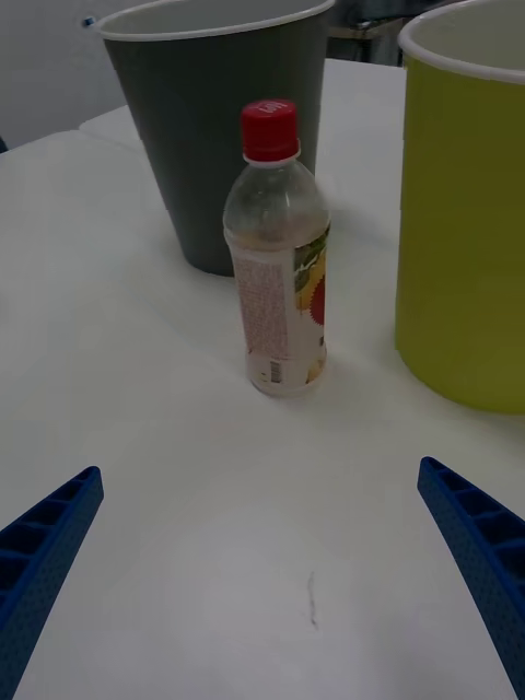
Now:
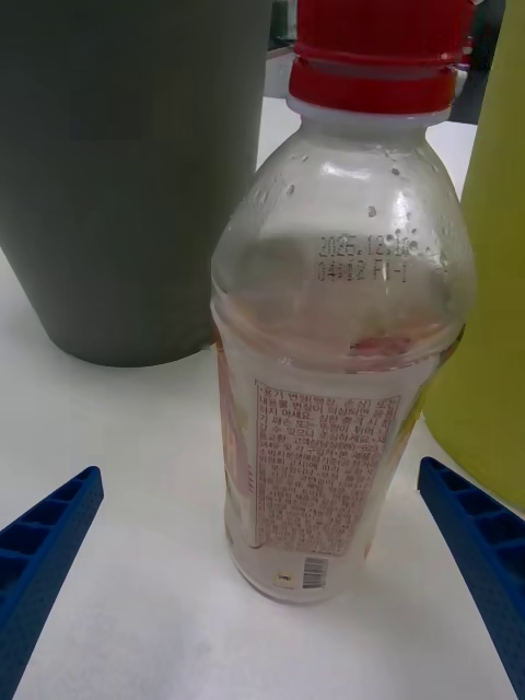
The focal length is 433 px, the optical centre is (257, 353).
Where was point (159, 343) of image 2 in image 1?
hidden
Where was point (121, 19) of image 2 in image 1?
[222, 88]
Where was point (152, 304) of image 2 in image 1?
hidden
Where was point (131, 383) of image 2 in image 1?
[223, 285]
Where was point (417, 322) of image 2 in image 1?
[280, 233]
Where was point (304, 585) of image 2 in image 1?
[272, 380]
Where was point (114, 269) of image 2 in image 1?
[217, 214]
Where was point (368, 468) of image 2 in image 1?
[279, 301]
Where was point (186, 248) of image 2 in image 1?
hidden
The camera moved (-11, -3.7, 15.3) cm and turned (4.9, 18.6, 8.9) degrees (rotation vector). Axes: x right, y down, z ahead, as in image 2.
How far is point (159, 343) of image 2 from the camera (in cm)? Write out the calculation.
Match in image 1: hidden, so can't triangulate
Depth by eye ≈ 28.5 cm
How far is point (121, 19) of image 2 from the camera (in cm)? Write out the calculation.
Match in image 1: (222, 88)
Lens distortion: too large to triangulate
Depth by eye ≈ 15.9 cm
